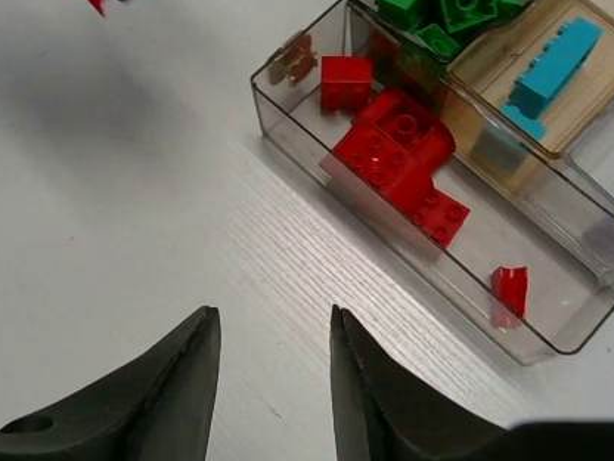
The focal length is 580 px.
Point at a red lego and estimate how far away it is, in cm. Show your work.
Position in the image: (346, 74)
Endpoints: (346, 56), (346, 110)
Apparent size = 110 - 56 = 54 px
Real size: about 3.3 cm
Distance from the camera = focal length * real size / apparent size = 580 * 3.3 / 54 = 35.4 cm
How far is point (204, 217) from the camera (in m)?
0.372
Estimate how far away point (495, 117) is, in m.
0.316
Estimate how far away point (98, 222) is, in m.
0.374
